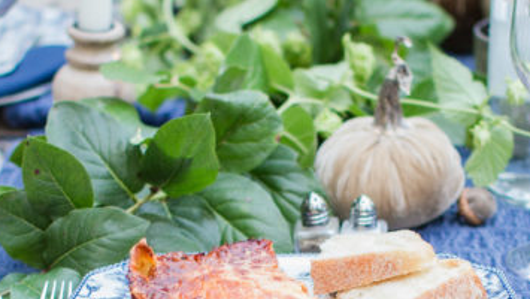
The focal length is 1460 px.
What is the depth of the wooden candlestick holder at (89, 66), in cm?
116.5
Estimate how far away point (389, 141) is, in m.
0.996
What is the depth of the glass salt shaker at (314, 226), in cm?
93.3
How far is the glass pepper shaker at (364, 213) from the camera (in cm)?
94.1
